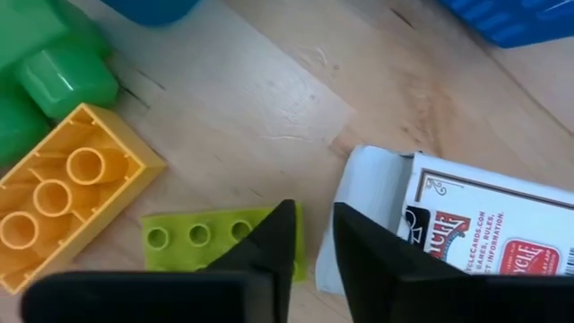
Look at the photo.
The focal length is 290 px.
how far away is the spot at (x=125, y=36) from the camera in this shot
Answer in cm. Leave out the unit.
12.3

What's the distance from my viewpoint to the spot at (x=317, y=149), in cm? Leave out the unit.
12.5

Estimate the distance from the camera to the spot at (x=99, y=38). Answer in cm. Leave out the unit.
11.3

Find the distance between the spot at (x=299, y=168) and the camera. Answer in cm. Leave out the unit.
12.5

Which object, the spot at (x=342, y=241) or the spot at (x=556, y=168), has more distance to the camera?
spot at (x=556, y=168)

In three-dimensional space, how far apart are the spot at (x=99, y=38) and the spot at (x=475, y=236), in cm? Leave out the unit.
16.3

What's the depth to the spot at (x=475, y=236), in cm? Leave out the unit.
10.8

